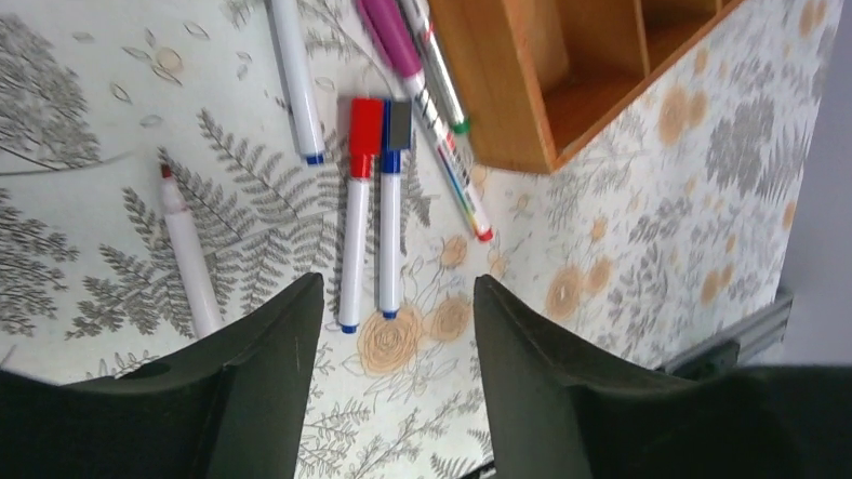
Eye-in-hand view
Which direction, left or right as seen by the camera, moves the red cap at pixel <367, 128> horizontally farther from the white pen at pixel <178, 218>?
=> right
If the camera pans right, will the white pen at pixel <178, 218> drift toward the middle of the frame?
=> no
